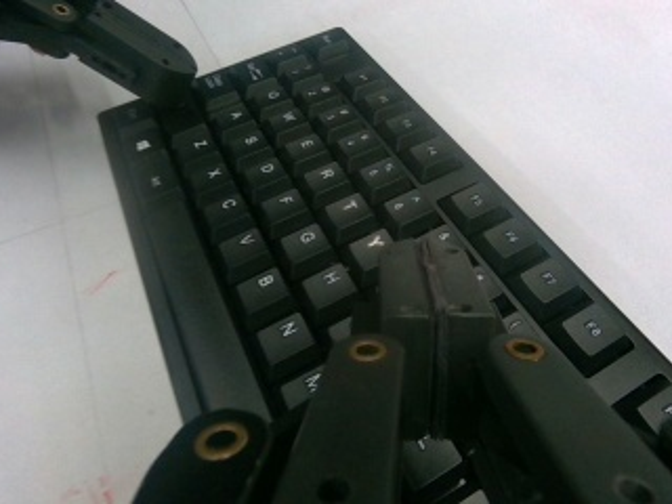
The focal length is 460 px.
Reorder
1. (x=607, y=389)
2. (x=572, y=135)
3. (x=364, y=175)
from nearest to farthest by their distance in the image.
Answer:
(x=607, y=389) → (x=364, y=175) → (x=572, y=135)

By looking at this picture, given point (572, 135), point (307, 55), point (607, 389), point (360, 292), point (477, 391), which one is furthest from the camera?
point (307, 55)

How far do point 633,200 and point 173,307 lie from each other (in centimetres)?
18.0

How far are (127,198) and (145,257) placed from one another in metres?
0.032

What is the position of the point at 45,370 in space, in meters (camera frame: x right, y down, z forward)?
(-0.097, 0.040, 0.161)

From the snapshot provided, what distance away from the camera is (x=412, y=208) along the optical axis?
158mm

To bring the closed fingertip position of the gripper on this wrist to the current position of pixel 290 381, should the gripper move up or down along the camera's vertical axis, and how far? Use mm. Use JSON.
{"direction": "down", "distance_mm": 28}

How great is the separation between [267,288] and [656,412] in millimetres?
111

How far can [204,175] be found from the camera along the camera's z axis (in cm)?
18.1

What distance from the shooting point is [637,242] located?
0.165 metres

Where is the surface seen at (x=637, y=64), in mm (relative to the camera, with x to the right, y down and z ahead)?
(159, -100, 226)

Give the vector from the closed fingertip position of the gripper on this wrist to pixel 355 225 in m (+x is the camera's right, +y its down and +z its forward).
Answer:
(-0.012, -0.017, 0.046)

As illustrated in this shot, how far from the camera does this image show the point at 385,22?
0.874 ft

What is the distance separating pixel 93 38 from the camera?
0.576 ft

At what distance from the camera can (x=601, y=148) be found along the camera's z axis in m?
0.195

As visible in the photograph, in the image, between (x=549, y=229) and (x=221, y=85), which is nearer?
(x=549, y=229)

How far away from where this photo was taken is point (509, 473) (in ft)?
0.214

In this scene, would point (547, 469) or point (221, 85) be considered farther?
point (221, 85)

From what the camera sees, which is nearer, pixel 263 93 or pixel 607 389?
pixel 607 389

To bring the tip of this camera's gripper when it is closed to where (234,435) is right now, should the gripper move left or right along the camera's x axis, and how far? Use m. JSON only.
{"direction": "left", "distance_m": 0.032}

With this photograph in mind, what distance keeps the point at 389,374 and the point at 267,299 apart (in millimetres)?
85

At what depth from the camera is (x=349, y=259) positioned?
15.2 cm

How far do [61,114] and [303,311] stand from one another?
182 mm

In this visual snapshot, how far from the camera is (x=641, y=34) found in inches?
9.49

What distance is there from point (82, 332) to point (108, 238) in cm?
4.2

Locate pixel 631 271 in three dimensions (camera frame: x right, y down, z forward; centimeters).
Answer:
(10.9, 0.7, 15.8)

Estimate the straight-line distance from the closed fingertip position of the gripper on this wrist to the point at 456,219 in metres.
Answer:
0.055
